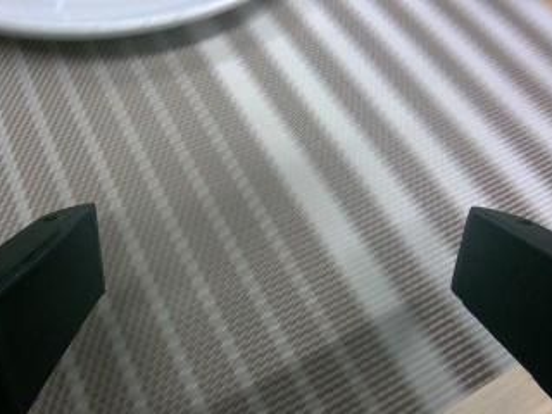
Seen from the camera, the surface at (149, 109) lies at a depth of 13.0 cm.
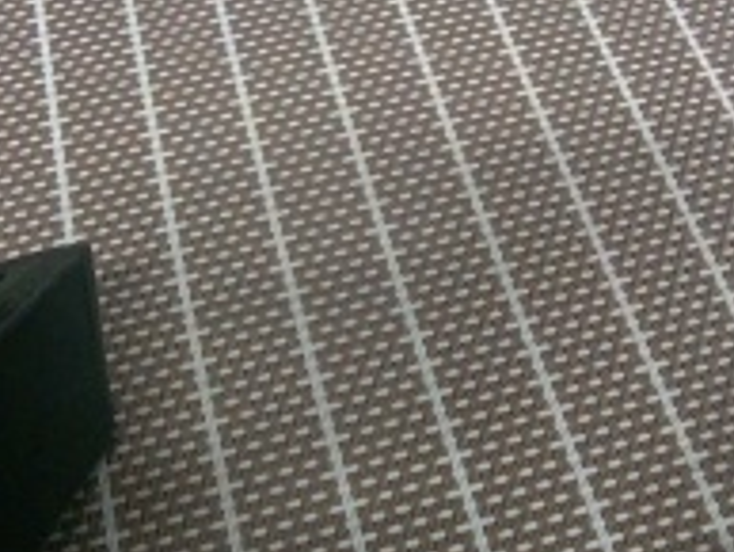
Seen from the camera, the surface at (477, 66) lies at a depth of 11.8 cm.
